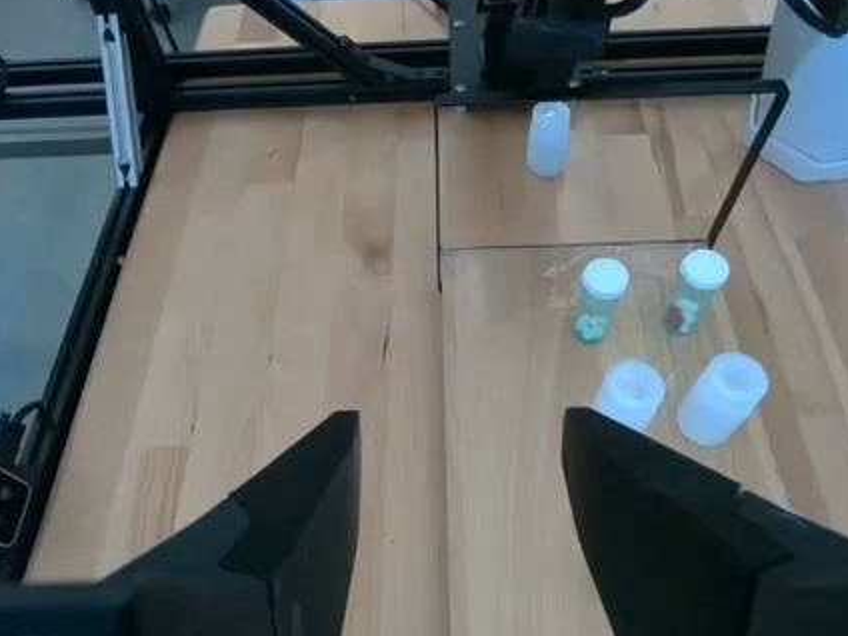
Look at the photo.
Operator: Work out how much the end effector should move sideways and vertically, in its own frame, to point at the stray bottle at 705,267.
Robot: Right by 6.6 in, down by 1.9 in.
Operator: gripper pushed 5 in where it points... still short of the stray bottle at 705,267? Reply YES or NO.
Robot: YES.
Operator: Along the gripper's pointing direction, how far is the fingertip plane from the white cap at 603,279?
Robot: 11.1 in.
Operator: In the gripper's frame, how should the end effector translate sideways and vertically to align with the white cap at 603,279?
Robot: Right by 4.1 in, down by 2.2 in.
